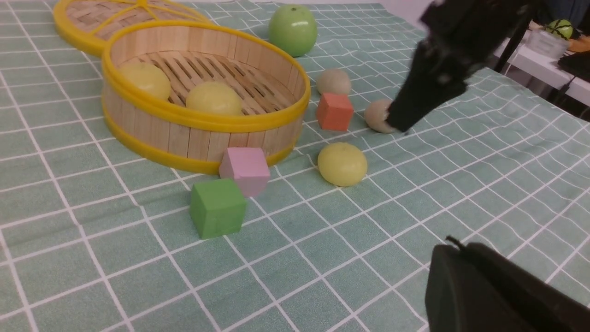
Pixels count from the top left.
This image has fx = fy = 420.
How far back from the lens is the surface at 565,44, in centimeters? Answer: roughly 128.8 centimeters
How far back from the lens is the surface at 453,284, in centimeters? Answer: roughly 9.5 centimeters
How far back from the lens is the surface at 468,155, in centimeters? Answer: roughly 57.8 centimeters
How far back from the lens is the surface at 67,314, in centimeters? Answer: roughly 26.8 centimeters
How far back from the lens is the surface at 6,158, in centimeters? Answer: roughly 35.6 centimeters
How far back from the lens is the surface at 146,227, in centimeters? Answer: roughly 33.8 centimeters
